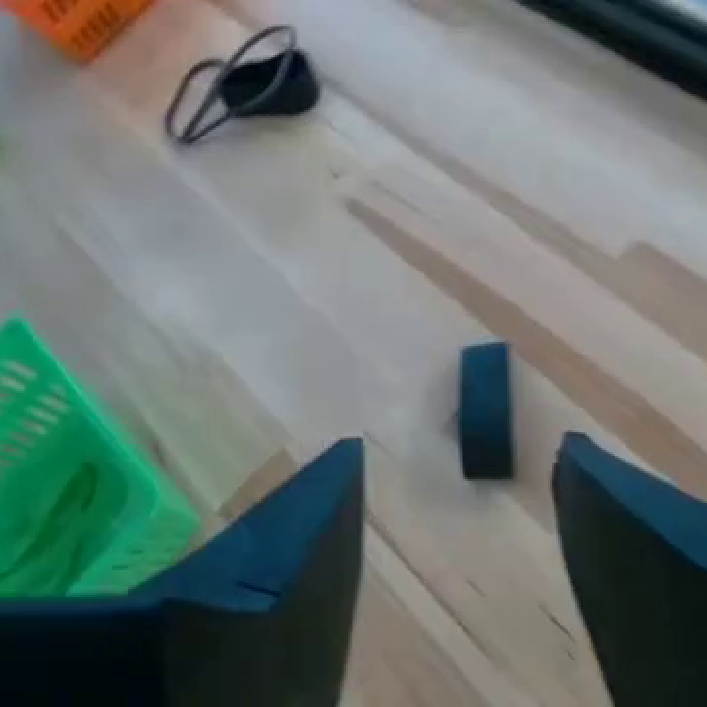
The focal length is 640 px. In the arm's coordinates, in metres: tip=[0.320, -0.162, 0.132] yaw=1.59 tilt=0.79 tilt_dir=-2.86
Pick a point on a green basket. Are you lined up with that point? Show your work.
Green basket: at (8, 501)
Where the gripper would land if lowered straight down: (532, 548)
Error right in the picture ≈ -0.231 m
Error up in the picture ≈ 0.023 m
Picture right, in the arm's axes = (cos(yaw), sin(yaw)) = (cos(1.59), sin(1.59)) = (-0.019, 1.000)
Picture up, in the arm's axes = (-sin(yaw), cos(yaw)) = (-1.000, -0.019)
Move = error right · picture right + error up · picture up = -0.231 · (-0.019, 1.000) + 0.023 · (-1.000, -0.019) = (-0.019, -0.231) m
Target = tip + move = (0.320, -0.162) + (-0.019, -0.231) = (0.301, -0.393) m
Length of the move = √((-0.019)² + (-0.231)²) = 0.232 m
Lined up (within 0.02 m)? 0.232 ≥ 0.02, so no
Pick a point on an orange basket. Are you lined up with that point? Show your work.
Orange basket: at (83, 40)
Where the gripper would land if lowered straight down: (532, 548)
Error right in the picture ≈ -0.240 m
Error up in the picture ≈ 0.293 m
Picture right, in the arm's axes = (cos(yaw), sin(yaw)) = (cos(1.59), sin(1.59)) = (-0.019, 1.000)
Picture up, in the arm's axes = (-sin(yaw), cos(yaw)) = (-1.000, -0.019)
Move = error right · picture right + error up · picture up = -0.240 · (-0.019, 1.000) + 0.293 · (-1.000, -0.019) = (-0.288, -0.246) m
Target = tip + move = (0.320, -0.162) + (-0.288, -0.246) = (0.032, -0.408) m
Length of the move = √((-0.288)² + (-0.246)²) = 0.379 m
Lined up (within 0.02 m)? 0.379 ≥ 0.02, so no
